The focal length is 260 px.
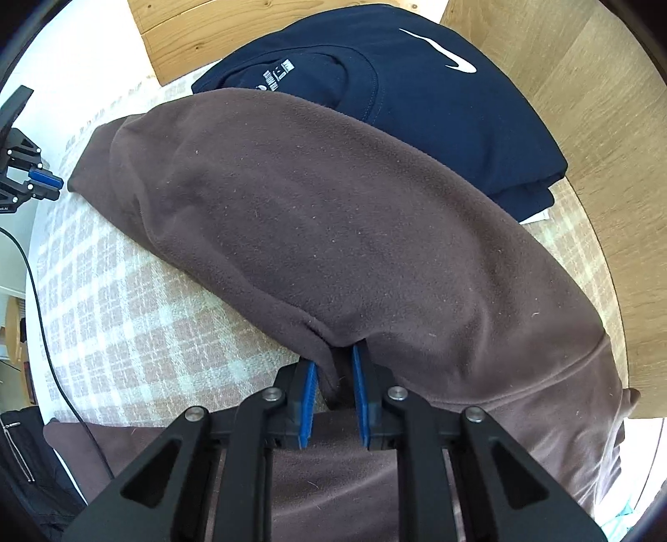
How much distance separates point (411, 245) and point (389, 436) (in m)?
0.089

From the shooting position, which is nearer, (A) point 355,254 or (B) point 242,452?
(B) point 242,452

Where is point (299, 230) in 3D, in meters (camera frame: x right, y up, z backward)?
(-0.015, 0.024, -0.123)

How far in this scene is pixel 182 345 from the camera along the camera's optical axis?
148 millimetres

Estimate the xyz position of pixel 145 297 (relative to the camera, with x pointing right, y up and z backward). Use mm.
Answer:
(-140, -14, -156)

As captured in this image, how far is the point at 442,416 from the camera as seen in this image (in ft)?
0.232

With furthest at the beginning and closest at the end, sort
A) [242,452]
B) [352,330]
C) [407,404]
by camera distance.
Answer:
[352,330] → [407,404] → [242,452]

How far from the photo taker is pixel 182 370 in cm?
14.4

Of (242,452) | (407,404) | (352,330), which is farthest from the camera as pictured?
(352,330)

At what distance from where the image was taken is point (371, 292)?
121 mm

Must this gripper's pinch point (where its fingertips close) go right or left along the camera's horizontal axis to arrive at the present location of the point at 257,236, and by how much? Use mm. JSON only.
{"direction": "left", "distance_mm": 38}

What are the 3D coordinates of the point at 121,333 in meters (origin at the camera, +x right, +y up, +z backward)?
(-0.166, -0.043, -0.150)

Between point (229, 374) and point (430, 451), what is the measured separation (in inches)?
5.07

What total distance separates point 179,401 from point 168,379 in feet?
0.057

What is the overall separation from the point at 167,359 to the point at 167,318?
0.095 ft

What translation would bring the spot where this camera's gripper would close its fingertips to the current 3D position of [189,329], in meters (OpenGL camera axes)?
(-0.096, 0.003, -0.021)

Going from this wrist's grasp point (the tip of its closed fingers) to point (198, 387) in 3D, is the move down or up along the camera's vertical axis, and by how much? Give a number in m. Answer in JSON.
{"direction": "down", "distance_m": 0.035}

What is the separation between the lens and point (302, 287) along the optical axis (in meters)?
0.121

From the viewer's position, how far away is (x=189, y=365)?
0.476ft

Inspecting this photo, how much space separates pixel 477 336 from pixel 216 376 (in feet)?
0.522

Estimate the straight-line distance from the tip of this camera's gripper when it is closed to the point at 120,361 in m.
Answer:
0.172

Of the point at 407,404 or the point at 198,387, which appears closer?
the point at 407,404

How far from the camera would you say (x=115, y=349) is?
0.479 ft

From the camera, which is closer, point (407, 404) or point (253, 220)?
point (407, 404)

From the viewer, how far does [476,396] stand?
12.9cm

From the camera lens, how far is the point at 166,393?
140 mm

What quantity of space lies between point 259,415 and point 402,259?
9.4cm
